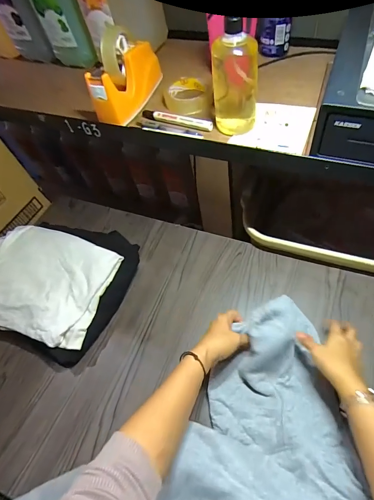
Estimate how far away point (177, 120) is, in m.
0.530
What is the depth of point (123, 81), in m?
0.515
